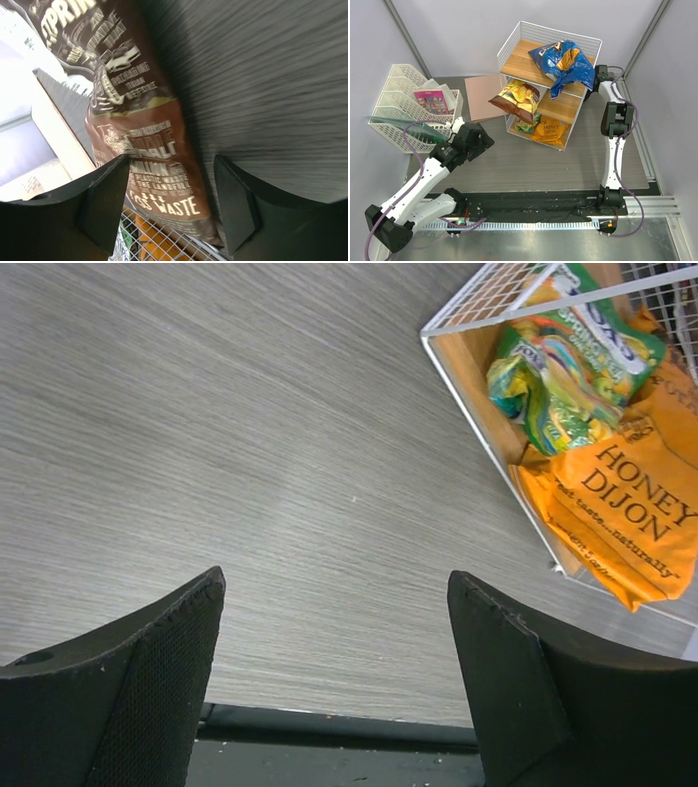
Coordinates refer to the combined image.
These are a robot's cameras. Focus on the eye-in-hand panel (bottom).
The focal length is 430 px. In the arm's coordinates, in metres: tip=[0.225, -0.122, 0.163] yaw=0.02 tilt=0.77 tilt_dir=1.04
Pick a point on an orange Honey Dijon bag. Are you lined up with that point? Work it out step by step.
Orange Honey Dijon bag: at (622, 514)
Going straight down, the gripper lands at: (236, 506)
Gap right in the picture ≈ 0.297 m
Gap up in the picture ≈ -0.019 m
Picture right, in the arm's axes = (cos(yaw), sin(yaw)) = (cos(0.02), sin(0.02)) = (1.000, 0.020)
Picture up, in the arm's axes = (-sin(yaw), cos(yaw)) = (-0.020, 1.000)
Move = gap right × picture right + gap up × picture up = 0.297 × (1.000, 0.020) + (-0.019) × (-0.020, 1.000) = (0.297, -0.013) m
Target = tip + move = (0.225, -0.122) + (0.297, -0.013) = (0.522, -0.135) m
Distance to move = √(0.297² + (-0.013)²) = 0.297 m
Lined up (within 0.02 m)? 0.297 ≥ 0.02, so no
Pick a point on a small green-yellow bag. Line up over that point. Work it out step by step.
Small green-yellow bag: at (556, 367)
Going straight down, the gripper lands at: (236, 506)
Gap right in the picture ≈ 0.204 m
Gap up in the picture ≈ 0.091 m
Picture right, in the arm's axes = (cos(yaw), sin(yaw)) = (cos(0.02), sin(0.02)) = (1.000, 0.020)
Picture up, in the arm's axes = (-sin(yaw), cos(yaw)) = (-0.020, 1.000)
Move = gap right × picture right + gap up × picture up = 0.204 × (1.000, 0.020) + 0.091 × (-0.020, 1.000) = (0.202, 0.095) m
Target = tip + move = (0.225, -0.122) + (0.202, 0.095) = (0.427, -0.027) m
Distance to move = √(0.202² + 0.095²) = 0.223 m
Lined up already (within 0.02 m)? 0.223 ≥ 0.02, so no
